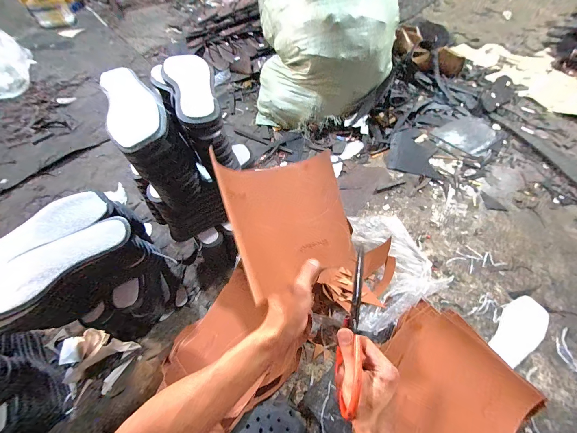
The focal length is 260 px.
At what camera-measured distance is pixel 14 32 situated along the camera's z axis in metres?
1.504

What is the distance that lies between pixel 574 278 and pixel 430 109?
682 mm

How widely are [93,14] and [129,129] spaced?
1868 millimetres

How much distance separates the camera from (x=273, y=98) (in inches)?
38.95

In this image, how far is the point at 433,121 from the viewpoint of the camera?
3.161 feet

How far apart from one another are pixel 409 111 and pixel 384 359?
0.917 metres

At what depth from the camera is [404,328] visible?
514mm

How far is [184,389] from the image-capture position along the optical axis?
32.2 cm

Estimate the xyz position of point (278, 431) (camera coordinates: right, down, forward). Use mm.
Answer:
(-19, 400, 469)

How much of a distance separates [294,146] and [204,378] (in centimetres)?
83.1

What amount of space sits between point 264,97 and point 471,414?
3.575 feet

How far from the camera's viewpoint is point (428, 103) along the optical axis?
3.270ft

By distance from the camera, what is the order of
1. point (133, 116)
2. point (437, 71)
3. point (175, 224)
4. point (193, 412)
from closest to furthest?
point (193, 412)
point (133, 116)
point (175, 224)
point (437, 71)

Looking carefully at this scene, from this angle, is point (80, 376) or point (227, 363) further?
point (80, 376)

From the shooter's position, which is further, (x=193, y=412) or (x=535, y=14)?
(x=535, y=14)

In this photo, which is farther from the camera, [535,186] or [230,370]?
[535,186]

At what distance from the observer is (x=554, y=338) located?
1.901 feet

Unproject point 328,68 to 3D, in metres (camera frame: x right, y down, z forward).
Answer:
(0.133, -0.495, 0.860)

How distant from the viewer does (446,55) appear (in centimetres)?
107.8

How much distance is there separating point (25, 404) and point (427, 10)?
2213 mm

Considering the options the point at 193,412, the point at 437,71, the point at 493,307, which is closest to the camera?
the point at 193,412

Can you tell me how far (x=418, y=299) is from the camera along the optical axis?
1.822ft

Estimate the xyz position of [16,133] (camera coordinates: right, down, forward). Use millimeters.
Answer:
(-1131, -345, 1040)
